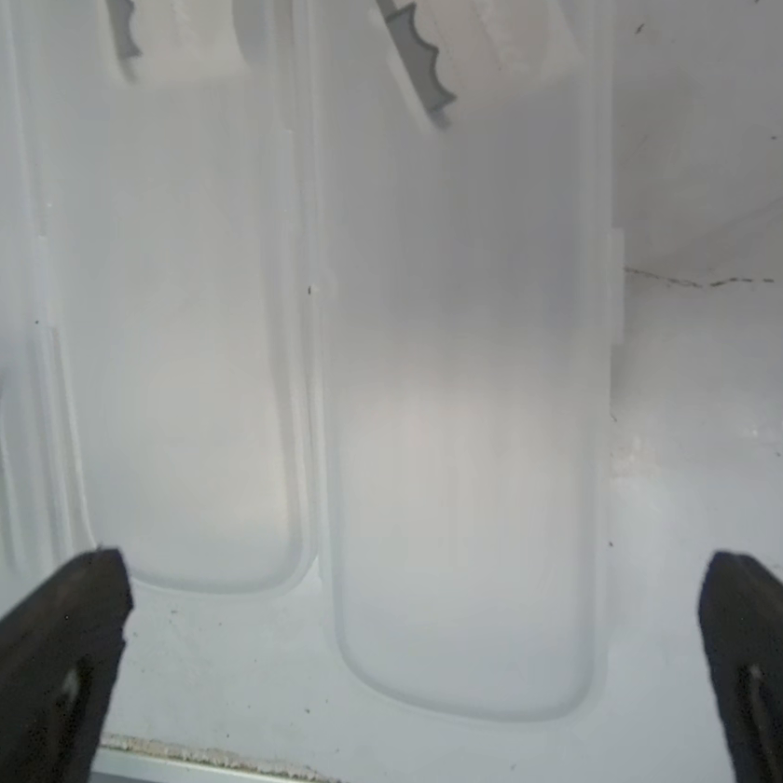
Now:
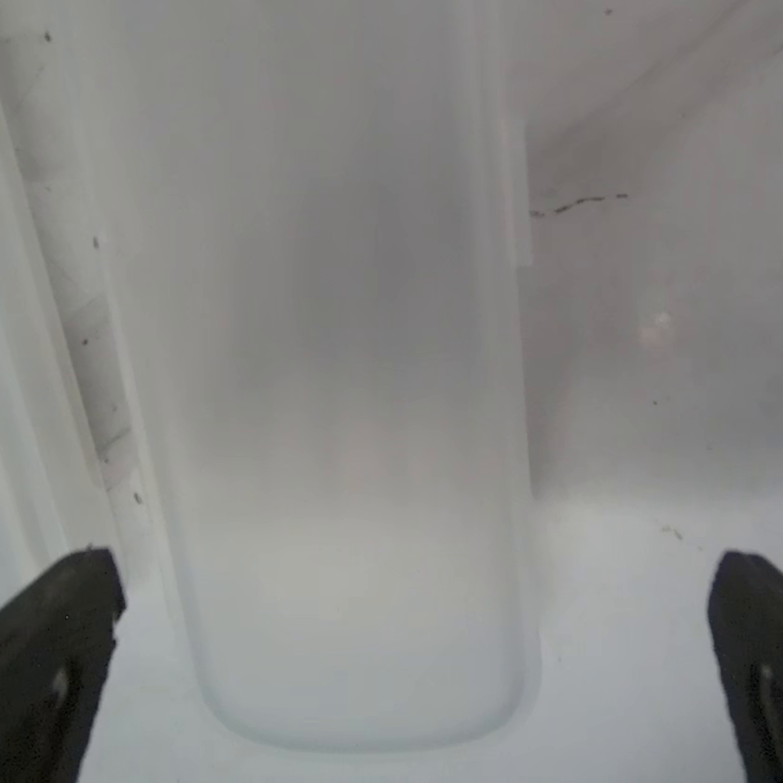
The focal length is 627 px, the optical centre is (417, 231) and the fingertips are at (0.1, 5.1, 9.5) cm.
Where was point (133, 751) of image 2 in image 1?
[297, 668]
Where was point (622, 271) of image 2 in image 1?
[755, 342]
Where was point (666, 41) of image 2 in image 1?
out of view
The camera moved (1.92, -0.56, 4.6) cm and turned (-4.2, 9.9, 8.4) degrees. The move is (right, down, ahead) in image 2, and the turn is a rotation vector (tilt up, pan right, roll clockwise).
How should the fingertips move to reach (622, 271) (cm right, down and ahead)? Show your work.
Match in image 1: (755, 342)
Lens distortion: small, but non-square pixels can throw off triangulation
Depth by eye ≈ 12.1 cm
Right of the camera = (x - centre x) × depth / focal length = (622 - 417) × 12.1 / 627 = 4.0 cm
Down from the camera = (y - centre y) × depth / focal length = (271 - 231) × 12.1 / 627 = 0.8 cm
Offset = (right, down, depth) - fingertips = (4.0, 0.8, 12.1) - (0.1, 5.1, 9.5) = (3.9, -4.3, 2.6) cm
Would closing now pinch that exact spot? no
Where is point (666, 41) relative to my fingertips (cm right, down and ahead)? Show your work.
Match in image 1: out of view, so can't triangulate
Depth by eye ≈ 11.1 cm
Right of the camera ≈ 4.4 cm
Down from the camera ≈ -3.1 cm
Offset = (right, down, depth) - fingertips = (4.4, -3.1, 11.1) - (0.1, 5.1, 9.5) = (4.3, -8.2, 1.6) cm
Would closing now pinch that exact spot? no
